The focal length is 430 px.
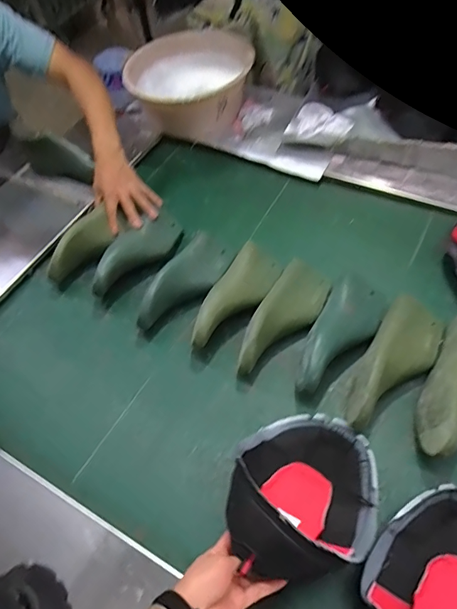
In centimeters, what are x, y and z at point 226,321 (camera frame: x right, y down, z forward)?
(-0.3, 3.1, 75.5)

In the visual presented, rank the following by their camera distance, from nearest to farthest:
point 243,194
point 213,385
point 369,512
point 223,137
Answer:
point 369,512, point 213,385, point 243,194, point 223,137

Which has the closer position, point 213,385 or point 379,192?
point 213,385

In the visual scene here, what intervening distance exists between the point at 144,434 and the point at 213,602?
267 mm

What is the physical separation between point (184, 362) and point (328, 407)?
0.813 feet

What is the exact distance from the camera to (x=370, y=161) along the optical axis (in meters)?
0.94

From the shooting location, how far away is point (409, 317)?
2.180 feet

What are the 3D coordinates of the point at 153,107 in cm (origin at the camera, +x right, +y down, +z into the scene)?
(-17.5, -45.9, 99.2)

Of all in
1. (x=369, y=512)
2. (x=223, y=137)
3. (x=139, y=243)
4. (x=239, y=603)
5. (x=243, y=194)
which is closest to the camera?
(x=239, y=603)

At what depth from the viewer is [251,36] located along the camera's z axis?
3.530 feet

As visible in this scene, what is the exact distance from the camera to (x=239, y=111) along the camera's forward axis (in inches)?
41.85

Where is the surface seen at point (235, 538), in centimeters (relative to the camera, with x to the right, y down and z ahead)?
(0.8, 28.0, 51.1)

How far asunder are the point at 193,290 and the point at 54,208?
396 millimetres

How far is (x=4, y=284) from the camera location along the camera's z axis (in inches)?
32.79

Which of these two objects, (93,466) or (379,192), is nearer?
(93,466)

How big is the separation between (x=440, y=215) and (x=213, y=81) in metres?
0.60

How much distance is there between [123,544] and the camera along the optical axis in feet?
1.82

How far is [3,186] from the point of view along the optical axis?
1.00 meters

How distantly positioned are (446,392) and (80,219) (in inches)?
29.58

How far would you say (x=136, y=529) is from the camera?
612mm

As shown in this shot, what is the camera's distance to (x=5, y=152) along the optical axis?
120.2 centimetres

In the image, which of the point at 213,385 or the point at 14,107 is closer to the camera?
the point at 213,385

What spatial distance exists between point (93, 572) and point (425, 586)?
1.350ft
